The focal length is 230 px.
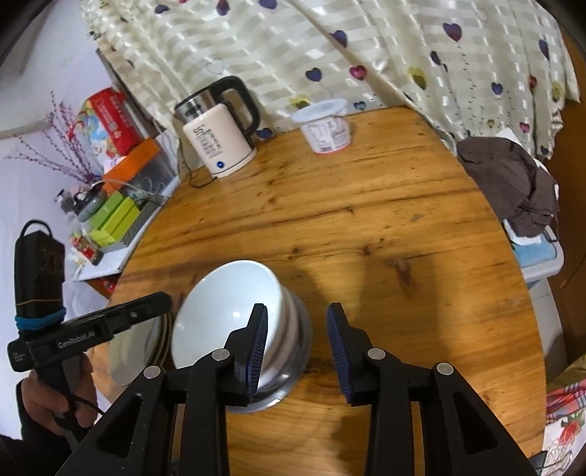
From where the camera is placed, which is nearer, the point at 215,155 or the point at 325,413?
the point at 325,413

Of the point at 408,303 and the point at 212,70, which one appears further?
the point at 212,70

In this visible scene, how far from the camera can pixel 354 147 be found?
42.3 cm

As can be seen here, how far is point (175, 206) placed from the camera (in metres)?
0.60

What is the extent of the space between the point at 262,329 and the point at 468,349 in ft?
0.55

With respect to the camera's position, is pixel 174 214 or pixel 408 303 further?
pixel 174 214

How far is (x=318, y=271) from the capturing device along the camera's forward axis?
25.6 centimetres

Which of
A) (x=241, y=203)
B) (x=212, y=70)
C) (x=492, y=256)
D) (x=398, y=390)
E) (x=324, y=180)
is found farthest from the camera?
(x=212, y=70)

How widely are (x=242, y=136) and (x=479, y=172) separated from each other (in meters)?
0.67

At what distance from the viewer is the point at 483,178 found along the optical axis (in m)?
0.47

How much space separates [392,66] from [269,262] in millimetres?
540

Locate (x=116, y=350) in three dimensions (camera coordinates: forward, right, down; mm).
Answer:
(260, -288, 177)

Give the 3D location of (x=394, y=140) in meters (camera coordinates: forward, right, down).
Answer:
(0.389, 0.196, -0.192)

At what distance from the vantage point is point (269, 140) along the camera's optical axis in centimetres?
64.9

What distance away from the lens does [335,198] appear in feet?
1.09

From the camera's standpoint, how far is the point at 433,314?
0.17m

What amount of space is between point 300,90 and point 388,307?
63.4 cm

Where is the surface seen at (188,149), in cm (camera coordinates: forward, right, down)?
(70.1, -35.8, -30.8)

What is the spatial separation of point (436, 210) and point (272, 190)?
0.927 feet

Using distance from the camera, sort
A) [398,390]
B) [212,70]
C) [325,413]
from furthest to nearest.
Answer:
1. [212,70]
2. [325,413]
3. [398,390]

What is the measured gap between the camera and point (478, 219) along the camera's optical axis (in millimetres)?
206

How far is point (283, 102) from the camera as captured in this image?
1.931 feet

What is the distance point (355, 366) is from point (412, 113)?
23.06 inches
